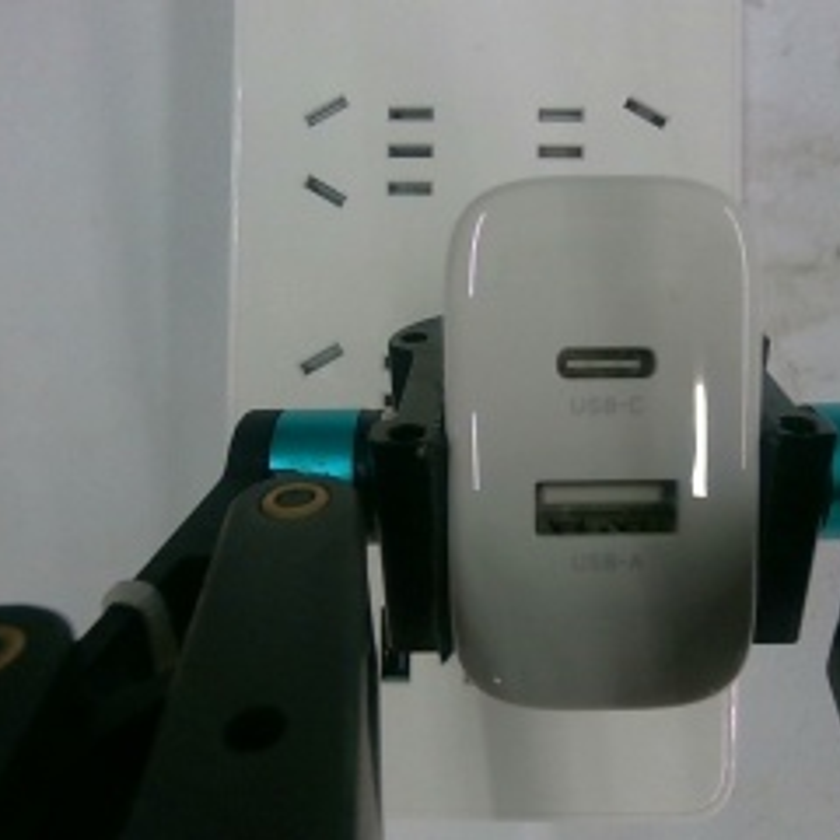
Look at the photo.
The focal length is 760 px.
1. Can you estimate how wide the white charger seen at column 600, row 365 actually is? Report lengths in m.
0.034 m
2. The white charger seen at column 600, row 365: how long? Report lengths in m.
0.060 m
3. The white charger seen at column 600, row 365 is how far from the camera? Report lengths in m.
0.085 m
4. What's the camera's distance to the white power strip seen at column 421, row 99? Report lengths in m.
0.127 m
